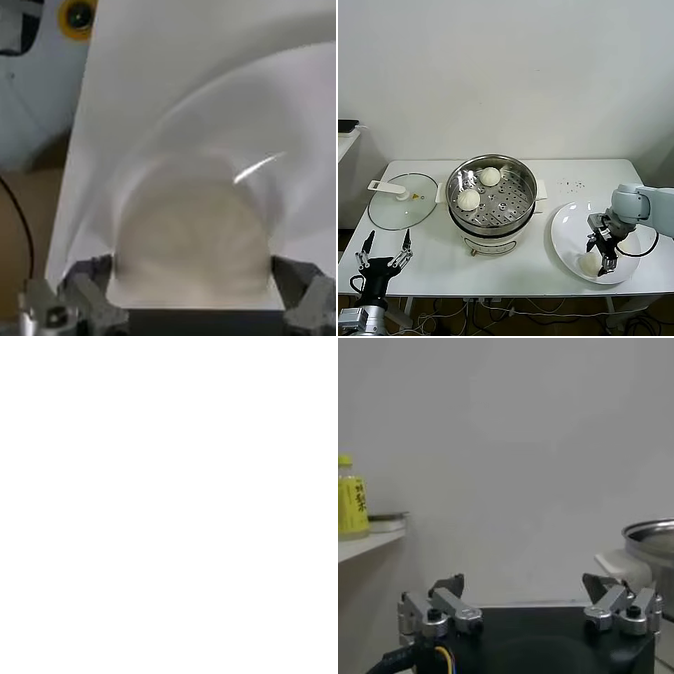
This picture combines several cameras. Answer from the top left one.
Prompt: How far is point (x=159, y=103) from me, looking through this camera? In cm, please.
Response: Roughly 26.3 centimeters from the viewpoint.

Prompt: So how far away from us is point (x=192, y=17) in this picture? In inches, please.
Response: Approximately 10.3 inches.

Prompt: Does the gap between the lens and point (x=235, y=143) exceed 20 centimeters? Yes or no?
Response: Yes.

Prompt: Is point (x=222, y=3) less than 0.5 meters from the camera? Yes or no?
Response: Yes.

